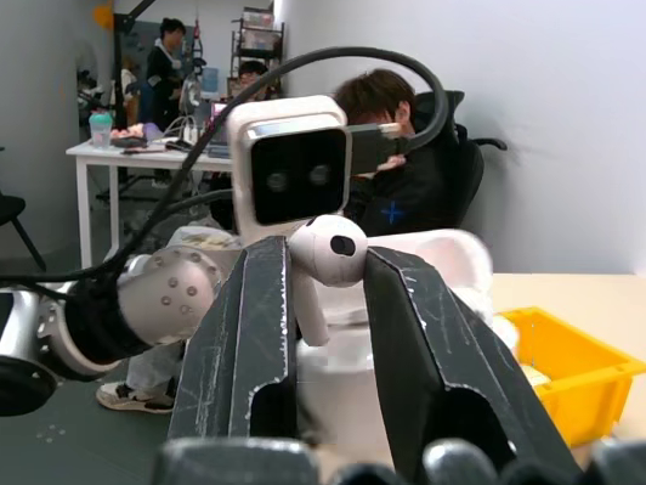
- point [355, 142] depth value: 21 cm
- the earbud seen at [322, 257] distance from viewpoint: 10 cm
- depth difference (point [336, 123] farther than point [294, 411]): 13 cm
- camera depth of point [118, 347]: 30 cm
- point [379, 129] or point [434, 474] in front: point [434, 474]
